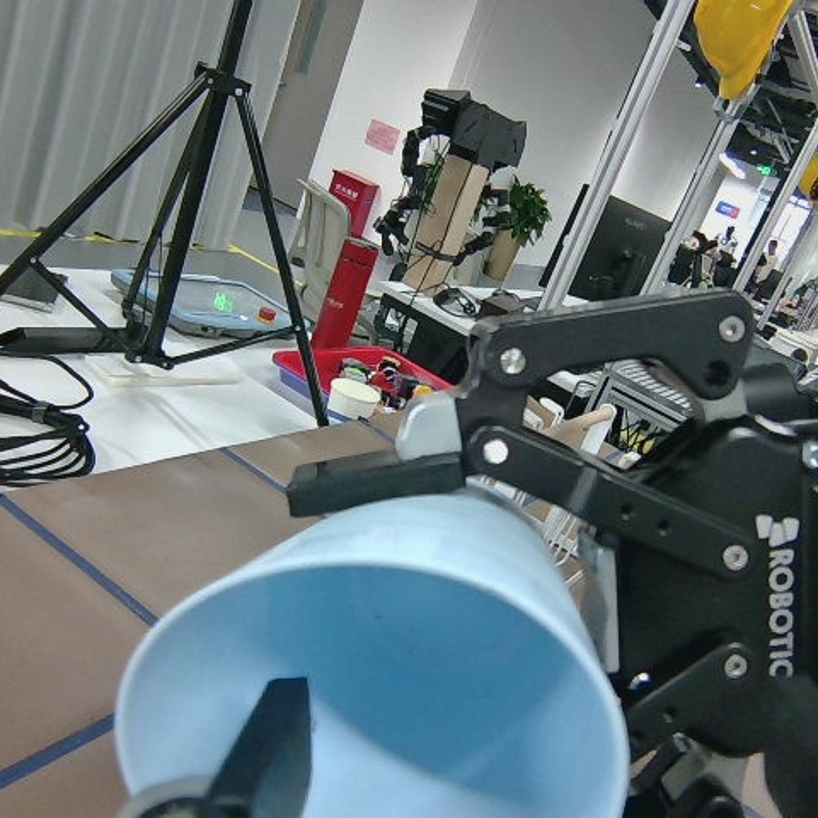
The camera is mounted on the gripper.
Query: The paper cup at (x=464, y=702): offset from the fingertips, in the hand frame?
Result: 1.7 cm to the left, 1.0 cm down, 1.8 cm forward
